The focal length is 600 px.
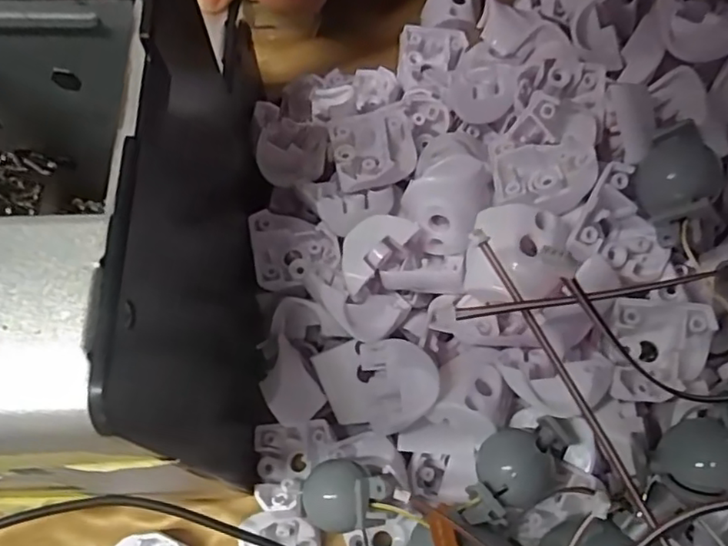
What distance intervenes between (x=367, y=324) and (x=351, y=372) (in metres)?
0.019

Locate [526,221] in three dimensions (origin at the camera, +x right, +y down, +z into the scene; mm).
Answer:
(52, -15, 191)

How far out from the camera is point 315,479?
196mm

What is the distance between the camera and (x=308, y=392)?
8.66 inches

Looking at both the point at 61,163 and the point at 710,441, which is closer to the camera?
the point at 710,441

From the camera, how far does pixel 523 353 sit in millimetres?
204

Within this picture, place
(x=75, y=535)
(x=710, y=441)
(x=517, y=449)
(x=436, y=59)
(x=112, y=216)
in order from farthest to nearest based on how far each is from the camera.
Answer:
1. (x=436, y=59)
2. (x=75, y=535)
3. (x=517, y=449)
4. (x=710, y=441)
5. (x=112, y=216)

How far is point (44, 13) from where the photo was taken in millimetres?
153

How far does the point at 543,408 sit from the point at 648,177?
8.2 cm

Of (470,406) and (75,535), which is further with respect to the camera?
(75,535)

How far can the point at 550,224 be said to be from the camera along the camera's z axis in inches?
7.58

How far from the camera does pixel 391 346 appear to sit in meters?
0.197

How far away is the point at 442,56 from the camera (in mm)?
300

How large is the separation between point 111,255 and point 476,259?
118 millimetres

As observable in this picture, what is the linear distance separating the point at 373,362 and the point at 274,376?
3.6 cm

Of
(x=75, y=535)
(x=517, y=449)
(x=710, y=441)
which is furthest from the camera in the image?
(x=75, y=535)

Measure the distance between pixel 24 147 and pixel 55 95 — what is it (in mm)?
32

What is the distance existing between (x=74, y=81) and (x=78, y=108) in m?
0.011

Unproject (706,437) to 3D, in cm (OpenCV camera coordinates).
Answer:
(9.4, 4.5, 15.6)

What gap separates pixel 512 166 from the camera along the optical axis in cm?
21.0

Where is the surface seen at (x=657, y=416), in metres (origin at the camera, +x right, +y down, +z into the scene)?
(0.097, 0.048, 0.191)

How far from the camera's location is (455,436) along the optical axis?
0.209 m

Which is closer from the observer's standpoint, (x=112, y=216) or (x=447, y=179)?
(x=112, y=216)
